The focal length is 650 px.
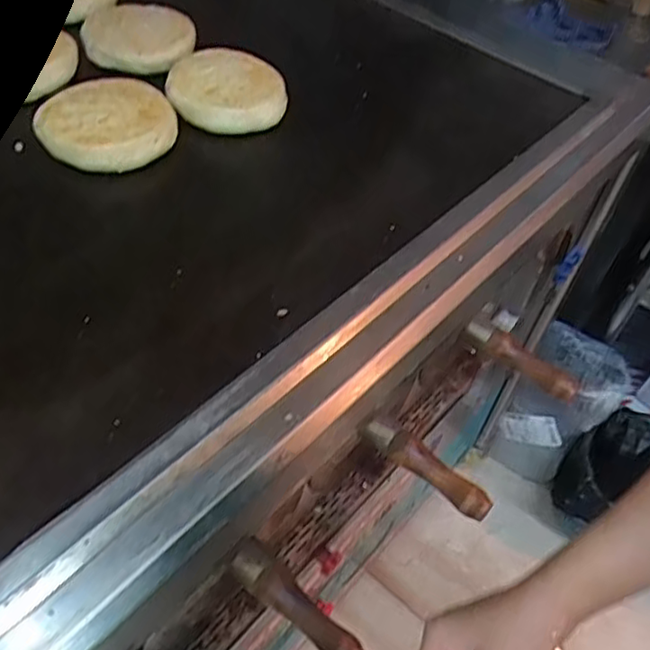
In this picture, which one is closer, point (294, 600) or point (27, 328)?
point (27, 328)

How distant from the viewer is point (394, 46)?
0.793 metres

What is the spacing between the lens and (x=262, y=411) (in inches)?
17.48

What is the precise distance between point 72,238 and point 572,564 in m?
0.450

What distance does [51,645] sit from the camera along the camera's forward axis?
0.349 m

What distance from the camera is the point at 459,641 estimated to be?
1.413 ft

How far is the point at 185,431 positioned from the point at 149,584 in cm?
9.5

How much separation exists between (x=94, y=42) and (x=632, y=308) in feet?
3.368

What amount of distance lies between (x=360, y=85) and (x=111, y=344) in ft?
1.502

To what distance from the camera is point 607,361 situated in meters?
1.267

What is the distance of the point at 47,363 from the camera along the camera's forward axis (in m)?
0.465

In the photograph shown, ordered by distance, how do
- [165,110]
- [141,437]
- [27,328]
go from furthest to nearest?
[165,110] > [27,328] > [141,437]

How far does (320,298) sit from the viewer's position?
527 mm

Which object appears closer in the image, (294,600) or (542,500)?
(294,600)

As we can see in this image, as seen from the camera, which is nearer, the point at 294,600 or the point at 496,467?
the point at 294,600

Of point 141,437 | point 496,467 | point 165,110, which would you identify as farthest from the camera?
point 496,467

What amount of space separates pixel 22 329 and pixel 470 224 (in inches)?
14.80

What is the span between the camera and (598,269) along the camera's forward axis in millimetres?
1234

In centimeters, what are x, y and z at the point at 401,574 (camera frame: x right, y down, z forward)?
(15.5, 50.2, 131.0)

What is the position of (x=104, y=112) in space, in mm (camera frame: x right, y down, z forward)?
(-210, -202, 620)

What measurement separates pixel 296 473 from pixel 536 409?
2.438 feet

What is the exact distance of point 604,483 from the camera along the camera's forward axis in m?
1.227

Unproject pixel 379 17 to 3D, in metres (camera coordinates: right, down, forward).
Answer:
(0.072, -0.409, 0.866)
